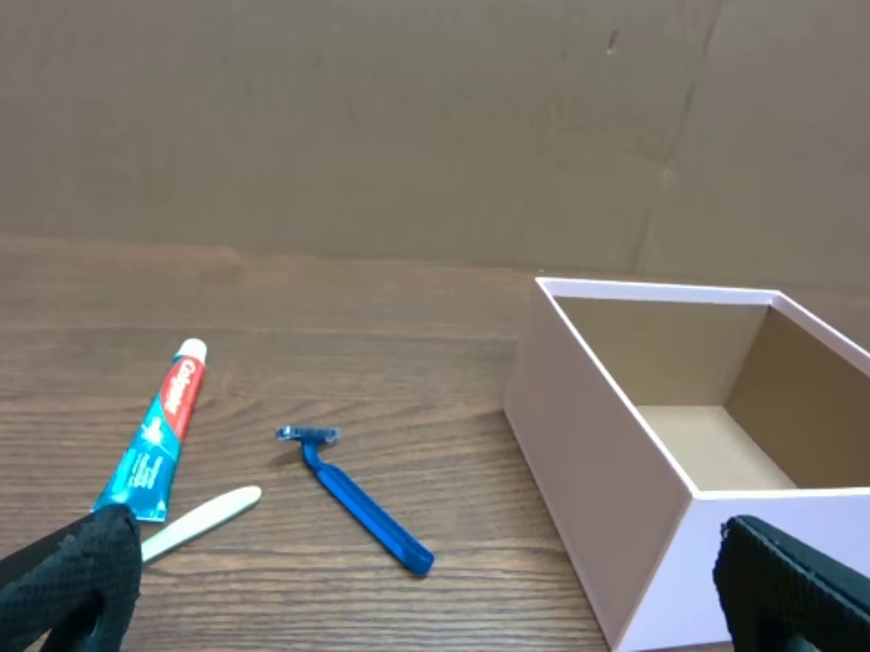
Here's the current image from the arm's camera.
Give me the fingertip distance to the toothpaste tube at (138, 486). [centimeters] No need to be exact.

roughly 25 cm

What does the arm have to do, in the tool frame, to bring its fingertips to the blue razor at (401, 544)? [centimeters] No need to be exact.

left by 2 cm, then down by 15 cm, then forward by 15 cm

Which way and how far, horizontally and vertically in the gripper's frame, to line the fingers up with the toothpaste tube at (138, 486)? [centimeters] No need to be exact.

left by 15 cm, then down by 13 cm

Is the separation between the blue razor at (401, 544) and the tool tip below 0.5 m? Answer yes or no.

yes

